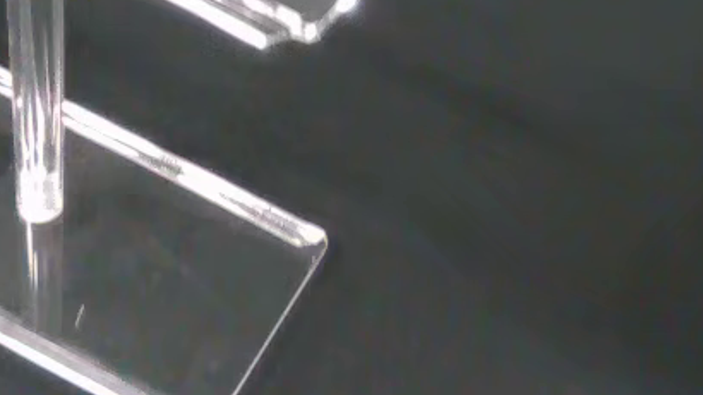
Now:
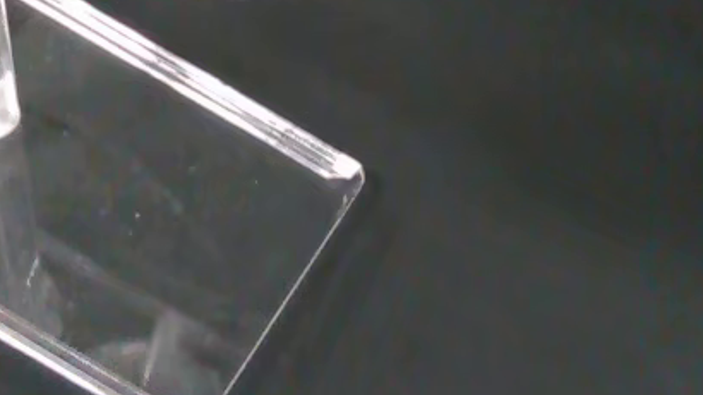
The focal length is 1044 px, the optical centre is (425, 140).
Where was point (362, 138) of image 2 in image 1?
[325, 215]
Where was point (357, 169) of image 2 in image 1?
[322, 236]
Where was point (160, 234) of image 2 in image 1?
[172, 289]
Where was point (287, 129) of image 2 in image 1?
[266, 209]
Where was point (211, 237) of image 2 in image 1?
[212, 290]
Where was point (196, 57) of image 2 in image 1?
[193, 160]
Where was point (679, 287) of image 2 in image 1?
[577, 317]
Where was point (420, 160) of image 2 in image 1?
[370, 230]
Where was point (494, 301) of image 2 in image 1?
[433, 331]
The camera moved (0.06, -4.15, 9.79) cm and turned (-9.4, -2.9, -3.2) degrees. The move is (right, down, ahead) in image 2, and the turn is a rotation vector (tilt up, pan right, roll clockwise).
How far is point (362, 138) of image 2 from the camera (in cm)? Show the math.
Match in image 1: (325, 215)
Lens distortion: small
Corrected for the turn = (325, 215) rotated by (9.4, 2.9, 3.2) degrees = (379, 39)
Disparity in y = 39 - 138 = -99 px
Pixels from centre = 39 - 140 = -101 px
Depth = (focal length * move down - pixels from centre * move ahead) / disparity = (1044 * (-4.15) - (-101) * 9.79) / (-99) = (-4332.6 - (-988.79)) / (-99) = -3343.81 / (-99) = 33.8 cm
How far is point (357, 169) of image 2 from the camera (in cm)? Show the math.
Match in image 1: (322, 236)
Lens distortion: small
Corrected for the turn = (322, 236) rotated by (9.4, 2.9, 3.2) degrees = (375, 60)
Disparity in y = 60 - 169 = -109 px
Pixels from centre = 60 - 140 = -80 px
Depth = (focal length * move down - pixels from centre * move ahead) / disparity = (1044 * (-4.15) - (-80) * 9.79) / (-109) = (-4332.6 - (-783.2)) / (-109) = -3549.4 / (-109) = 32.6 cm
